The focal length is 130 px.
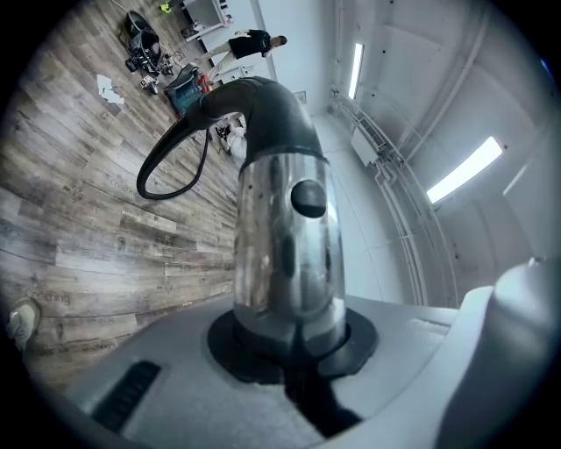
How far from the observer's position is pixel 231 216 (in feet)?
6.05

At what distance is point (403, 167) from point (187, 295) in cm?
385.7

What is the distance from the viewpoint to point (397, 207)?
1981 mm

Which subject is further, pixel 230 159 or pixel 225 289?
pixel 230 159

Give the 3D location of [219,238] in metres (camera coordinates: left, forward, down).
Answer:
(0.729, 1.389, 0.179)

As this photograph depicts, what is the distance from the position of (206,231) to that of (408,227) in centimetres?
299.5

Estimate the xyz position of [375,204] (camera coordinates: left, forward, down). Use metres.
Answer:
(-2.016, 2.617, -0.385)

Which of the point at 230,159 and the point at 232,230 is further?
the point at 230,159

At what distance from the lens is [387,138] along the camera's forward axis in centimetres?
184.3

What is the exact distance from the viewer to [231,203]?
76.62 inches

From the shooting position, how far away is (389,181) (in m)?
2.17

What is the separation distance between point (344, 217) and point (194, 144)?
2823 mm

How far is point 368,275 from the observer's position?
88.10 inches

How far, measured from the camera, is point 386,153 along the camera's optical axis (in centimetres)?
223.9

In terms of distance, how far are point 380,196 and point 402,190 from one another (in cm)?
51.1

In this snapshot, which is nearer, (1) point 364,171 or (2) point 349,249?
(2) point 349,249

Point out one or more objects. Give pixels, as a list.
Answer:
- chrome tube (285, 255)

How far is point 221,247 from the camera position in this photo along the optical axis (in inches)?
53.93
